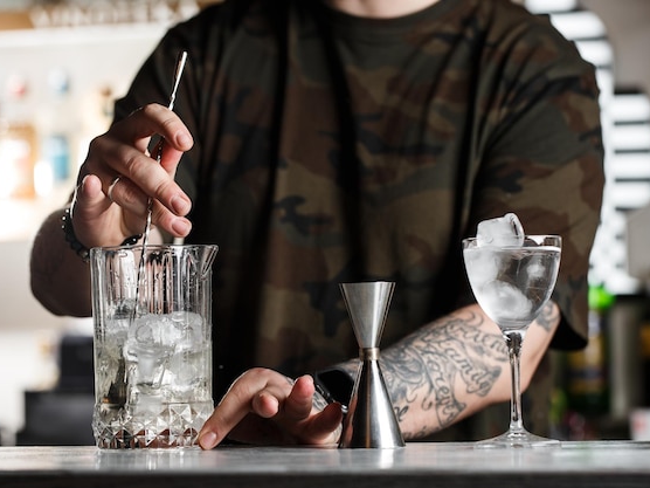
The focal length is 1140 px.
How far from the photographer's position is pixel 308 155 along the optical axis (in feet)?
6.03

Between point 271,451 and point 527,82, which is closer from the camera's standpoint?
point 271,451

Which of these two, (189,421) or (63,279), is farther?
(63,279)

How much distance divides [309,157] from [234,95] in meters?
0.17

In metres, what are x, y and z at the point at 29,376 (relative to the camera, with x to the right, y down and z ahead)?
(-1.01, 0.45, 3.88)

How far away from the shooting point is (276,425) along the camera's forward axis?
115 cm

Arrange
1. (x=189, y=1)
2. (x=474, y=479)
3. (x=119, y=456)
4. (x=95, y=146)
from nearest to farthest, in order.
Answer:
(x=474, y=479), (x=119, y=456), (x=95, y=146), (x=189, y=1)

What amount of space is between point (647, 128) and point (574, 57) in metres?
4.75

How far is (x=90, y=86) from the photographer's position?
3.50m

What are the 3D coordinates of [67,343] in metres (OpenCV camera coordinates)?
(-0.75, 0.29, 3.33)

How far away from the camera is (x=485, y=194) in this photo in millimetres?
1694

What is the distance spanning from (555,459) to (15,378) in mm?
3298

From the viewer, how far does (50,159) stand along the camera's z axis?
3.48 meters

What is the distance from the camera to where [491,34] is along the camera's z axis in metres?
1.87

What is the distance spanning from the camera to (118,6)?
133 inches

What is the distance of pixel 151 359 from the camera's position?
1039 millimetres

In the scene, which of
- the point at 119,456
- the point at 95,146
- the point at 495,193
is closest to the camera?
the point at 119,456

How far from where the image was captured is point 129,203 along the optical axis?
129 cm

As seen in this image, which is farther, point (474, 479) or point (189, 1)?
point (189, 1)

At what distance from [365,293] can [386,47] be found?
0.93 m

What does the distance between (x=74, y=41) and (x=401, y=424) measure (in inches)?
94.7

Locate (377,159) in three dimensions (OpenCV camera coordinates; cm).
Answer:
(8, -13, 181)

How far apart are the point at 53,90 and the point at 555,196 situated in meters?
2.22
